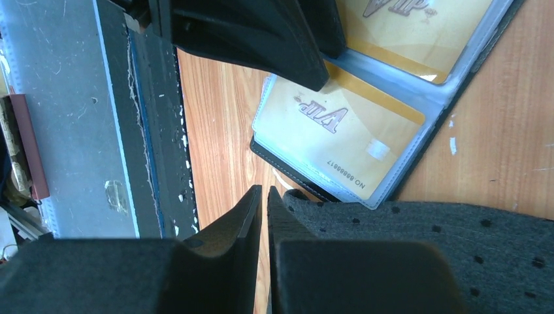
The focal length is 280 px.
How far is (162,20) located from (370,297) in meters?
0.130

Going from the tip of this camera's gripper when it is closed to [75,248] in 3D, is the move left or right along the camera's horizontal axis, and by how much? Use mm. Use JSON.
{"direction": "left", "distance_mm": 18}

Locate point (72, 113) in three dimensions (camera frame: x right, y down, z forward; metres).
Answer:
(-0.293, -0.061, 0.404)

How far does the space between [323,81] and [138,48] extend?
8.65 inches

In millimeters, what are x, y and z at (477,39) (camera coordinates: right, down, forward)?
(87, -49, 118)

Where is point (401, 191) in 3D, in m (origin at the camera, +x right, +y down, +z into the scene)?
(0.072, 0.020, 0.159)

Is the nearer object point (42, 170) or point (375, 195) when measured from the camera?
point (375, 195)

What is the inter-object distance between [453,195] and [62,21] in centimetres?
46.8

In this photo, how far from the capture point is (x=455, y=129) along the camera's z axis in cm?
13.8

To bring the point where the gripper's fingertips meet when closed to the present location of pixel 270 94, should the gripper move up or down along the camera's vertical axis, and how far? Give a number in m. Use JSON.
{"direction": "up", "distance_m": 0.058}

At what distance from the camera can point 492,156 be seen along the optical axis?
131 millimetres

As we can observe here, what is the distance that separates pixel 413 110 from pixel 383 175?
0.036m

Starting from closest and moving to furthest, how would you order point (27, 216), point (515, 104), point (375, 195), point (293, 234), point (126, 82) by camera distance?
point (293, 234), point (515, 104), point (375, 195), point (126, 82), point (27, 216)

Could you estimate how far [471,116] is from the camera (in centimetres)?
13.3

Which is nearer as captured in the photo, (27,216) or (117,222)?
(117,222)

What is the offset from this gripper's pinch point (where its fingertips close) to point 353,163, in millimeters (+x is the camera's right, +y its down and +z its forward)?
(50, -15, 8)

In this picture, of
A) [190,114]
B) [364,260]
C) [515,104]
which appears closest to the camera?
[364,260]

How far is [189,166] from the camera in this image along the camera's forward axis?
0.273 meters

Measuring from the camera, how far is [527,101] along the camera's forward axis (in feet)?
0.395

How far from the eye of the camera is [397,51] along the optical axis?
140mm

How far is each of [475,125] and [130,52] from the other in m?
0.300

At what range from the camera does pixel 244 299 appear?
95 millimetres

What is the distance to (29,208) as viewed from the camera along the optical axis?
0.727 metres

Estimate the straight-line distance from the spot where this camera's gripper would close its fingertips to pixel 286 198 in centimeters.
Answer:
5.1

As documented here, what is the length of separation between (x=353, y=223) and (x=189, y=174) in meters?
0.170

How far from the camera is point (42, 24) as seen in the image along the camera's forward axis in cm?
39.9

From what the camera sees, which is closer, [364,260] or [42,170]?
[364,260]
